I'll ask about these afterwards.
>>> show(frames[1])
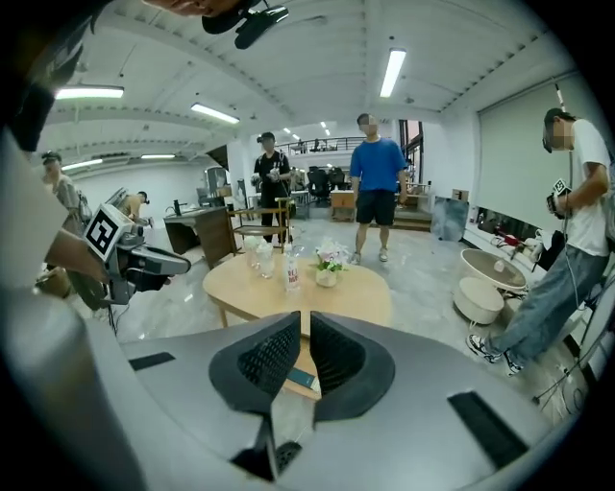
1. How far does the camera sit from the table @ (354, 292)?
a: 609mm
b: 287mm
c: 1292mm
a
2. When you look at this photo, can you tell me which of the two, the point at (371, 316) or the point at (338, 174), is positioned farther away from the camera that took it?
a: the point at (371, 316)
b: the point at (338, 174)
b
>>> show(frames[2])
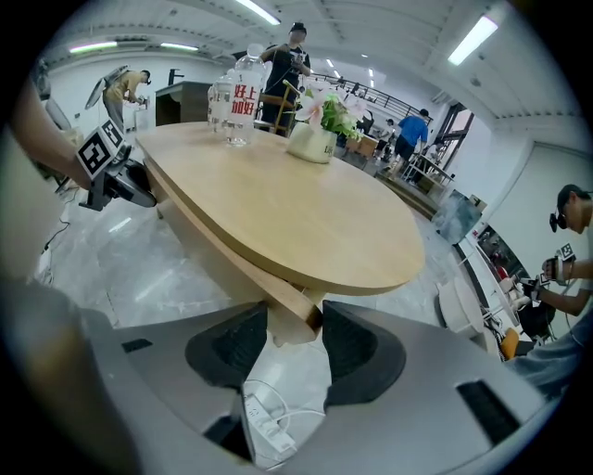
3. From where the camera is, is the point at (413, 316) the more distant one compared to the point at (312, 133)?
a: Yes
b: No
a
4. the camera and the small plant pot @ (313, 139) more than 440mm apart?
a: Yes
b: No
b
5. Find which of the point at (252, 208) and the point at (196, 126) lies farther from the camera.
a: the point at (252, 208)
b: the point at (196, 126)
b
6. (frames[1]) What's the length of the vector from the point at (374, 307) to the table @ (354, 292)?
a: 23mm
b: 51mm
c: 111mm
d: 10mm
c
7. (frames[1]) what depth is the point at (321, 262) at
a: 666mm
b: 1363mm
a
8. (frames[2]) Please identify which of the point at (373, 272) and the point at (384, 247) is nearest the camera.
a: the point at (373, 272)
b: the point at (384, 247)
a
